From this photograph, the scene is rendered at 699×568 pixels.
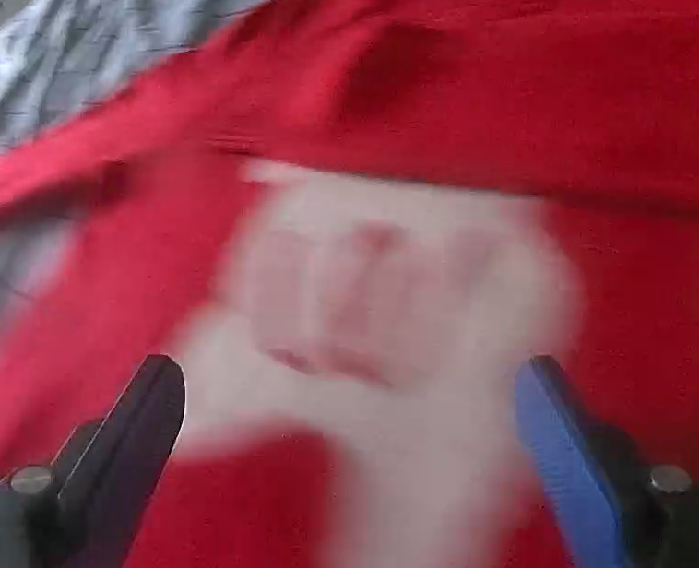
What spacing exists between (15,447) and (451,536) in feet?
0.514

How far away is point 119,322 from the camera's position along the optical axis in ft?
0.651

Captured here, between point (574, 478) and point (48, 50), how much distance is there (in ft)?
2.024

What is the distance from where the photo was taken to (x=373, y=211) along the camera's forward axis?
18.2 centimetres

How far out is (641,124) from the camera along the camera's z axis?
0.160 meters

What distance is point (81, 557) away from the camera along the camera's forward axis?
0.215 feet

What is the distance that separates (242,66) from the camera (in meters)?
0.287

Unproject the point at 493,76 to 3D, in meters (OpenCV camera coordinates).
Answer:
(0.055, -0.077, 0.200)

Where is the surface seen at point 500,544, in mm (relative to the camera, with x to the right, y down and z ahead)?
(32, 57, 112)

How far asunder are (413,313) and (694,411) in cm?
7.8

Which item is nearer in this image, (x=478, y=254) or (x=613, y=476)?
(x=613, y=476)

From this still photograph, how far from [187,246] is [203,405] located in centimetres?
7.0

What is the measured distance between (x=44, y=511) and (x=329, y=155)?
0.164m

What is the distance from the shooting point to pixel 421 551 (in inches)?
4.61

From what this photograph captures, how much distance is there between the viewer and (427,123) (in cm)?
19.6

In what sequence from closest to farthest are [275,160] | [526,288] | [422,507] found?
[422,507] < [526,288] < [275,160]

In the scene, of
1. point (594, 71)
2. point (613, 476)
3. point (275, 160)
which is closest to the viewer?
point (613, 476)

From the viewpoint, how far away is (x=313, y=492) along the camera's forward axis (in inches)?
5.29

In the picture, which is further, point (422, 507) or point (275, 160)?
point (275, 160)

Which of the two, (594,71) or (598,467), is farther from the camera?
(594,71)

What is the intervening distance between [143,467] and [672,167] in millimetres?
156

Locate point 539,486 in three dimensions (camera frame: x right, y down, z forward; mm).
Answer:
(41, 45, 116)

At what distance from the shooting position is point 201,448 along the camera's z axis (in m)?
0.154
